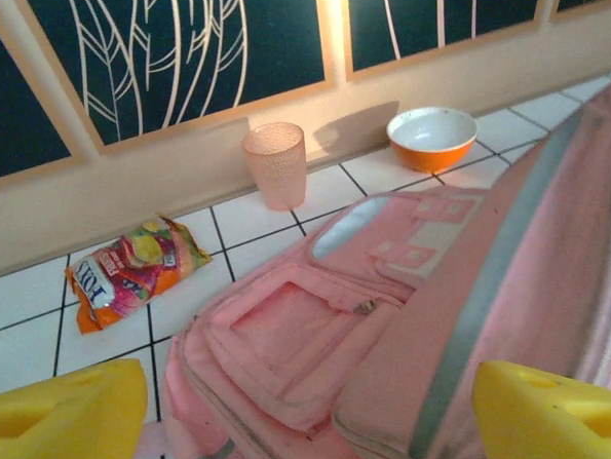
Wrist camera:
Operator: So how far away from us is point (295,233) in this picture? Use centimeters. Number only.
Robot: 50.9
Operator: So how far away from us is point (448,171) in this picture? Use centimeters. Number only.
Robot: 55.9
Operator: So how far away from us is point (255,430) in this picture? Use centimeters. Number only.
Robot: 29.7
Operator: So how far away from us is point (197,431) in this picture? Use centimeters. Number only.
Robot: 31.8
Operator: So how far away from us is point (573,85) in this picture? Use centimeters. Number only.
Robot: 70.6
